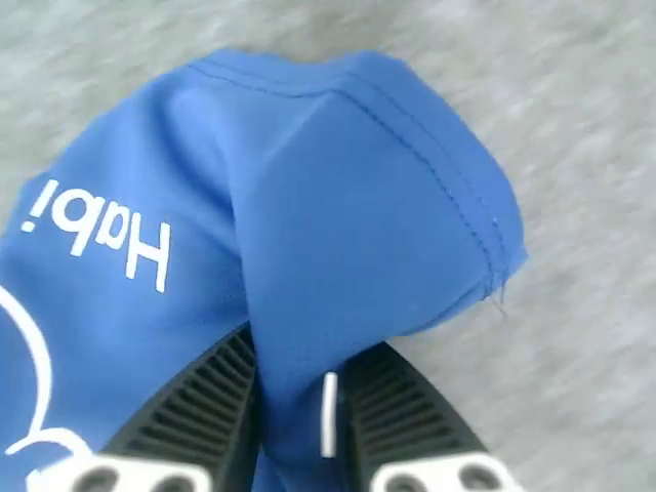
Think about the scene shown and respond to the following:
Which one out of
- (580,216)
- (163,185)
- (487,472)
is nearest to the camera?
(487,472)

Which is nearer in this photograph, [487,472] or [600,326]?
[487,472]

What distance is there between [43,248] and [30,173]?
0.042 meters

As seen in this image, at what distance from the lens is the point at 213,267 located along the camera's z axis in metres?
0.152

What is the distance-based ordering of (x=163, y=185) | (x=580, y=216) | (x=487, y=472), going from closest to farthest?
(x=487, y=472), (x=163, y=185), (x=580, y=216)

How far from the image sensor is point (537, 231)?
0.592ft

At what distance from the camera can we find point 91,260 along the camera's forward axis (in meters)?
0.159

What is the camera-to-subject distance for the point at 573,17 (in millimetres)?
198

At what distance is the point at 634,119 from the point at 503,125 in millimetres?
54

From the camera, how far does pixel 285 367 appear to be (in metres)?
0.115

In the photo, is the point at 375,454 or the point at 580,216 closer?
the point at 375,454

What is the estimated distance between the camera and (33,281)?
0.520 ft

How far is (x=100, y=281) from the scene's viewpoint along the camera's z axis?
0.517 feet

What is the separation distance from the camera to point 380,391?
0.099m

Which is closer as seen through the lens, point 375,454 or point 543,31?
point 375,454

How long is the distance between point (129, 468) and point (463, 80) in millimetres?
180

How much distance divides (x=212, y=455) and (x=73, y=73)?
17.8cm

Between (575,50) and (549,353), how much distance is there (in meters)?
0.126

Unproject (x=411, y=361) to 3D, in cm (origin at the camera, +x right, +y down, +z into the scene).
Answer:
(2.7, 4.2, 17.1)

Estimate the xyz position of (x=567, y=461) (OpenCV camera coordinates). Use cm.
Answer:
(8.2, 7.7, 16.5)

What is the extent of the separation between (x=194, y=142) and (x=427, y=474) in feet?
0.405

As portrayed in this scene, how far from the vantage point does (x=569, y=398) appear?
0.169m

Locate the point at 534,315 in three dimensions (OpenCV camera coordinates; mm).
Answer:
(74, 26, 175)
